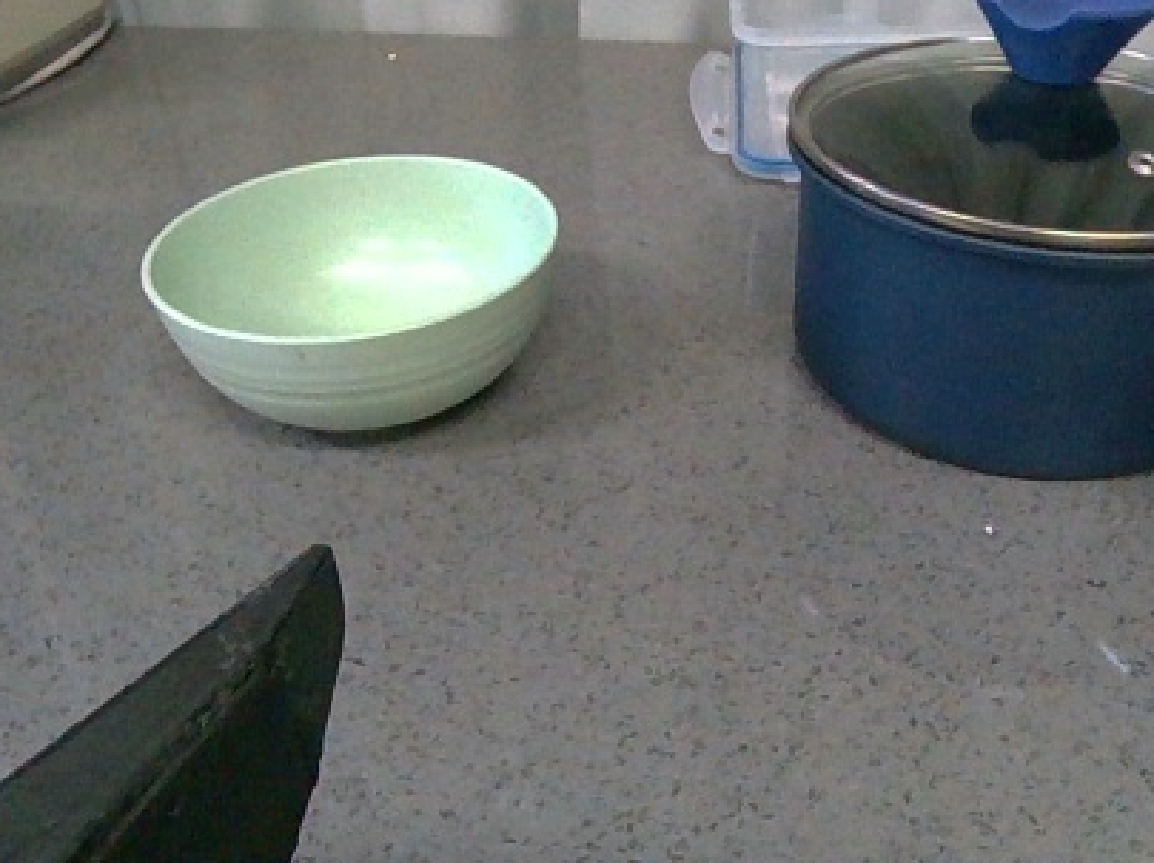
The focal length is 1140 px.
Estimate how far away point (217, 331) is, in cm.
32.1
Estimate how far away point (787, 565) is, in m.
0.32
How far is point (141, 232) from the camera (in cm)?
50.5
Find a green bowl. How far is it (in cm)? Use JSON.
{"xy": [349, 294], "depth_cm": 42.5}
